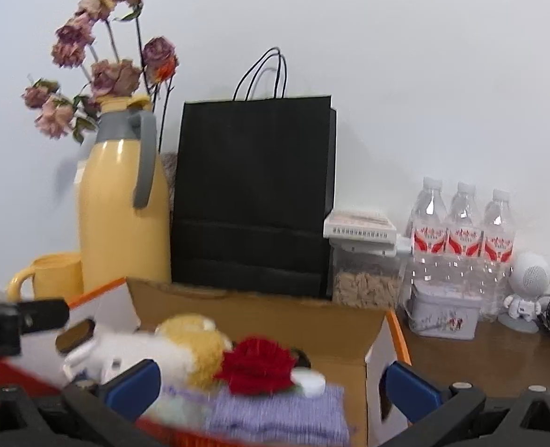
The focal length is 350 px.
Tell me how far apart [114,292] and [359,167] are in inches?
17.29

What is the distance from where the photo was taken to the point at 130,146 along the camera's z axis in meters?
0.44

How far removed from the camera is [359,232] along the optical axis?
0.45 metres

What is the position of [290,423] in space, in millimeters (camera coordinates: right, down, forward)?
(10, 120, 185)

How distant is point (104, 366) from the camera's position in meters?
0.22

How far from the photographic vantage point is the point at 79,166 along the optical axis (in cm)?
55.4

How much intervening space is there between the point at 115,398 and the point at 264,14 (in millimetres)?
700

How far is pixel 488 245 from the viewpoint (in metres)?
0.49

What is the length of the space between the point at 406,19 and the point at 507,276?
1.623 ft

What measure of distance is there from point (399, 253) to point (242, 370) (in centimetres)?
30.3

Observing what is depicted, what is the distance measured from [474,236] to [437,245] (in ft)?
0.23

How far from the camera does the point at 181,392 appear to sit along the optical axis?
0.21 meters

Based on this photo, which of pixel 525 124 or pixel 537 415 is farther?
pixel 525 124

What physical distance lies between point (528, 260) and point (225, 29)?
0.70m

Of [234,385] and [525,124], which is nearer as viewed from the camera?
[234,385]

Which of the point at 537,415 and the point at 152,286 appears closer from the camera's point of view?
the point at 537,415

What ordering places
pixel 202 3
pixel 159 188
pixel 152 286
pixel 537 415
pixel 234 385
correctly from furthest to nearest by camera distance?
pixel 202 3 → pixel 159 188 → pixel 152 286 → pixel 234 385 → pixel 537 415

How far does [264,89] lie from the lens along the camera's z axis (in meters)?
0.62

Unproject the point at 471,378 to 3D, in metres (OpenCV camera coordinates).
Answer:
(0.233, 0.172, 0.331)

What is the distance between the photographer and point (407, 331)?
1.523ft

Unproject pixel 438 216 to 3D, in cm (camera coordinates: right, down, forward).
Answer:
(27.1, -2.0, 53.6)

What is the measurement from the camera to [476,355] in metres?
0.39

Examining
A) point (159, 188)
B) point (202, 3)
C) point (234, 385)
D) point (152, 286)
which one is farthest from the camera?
point (202, 3)
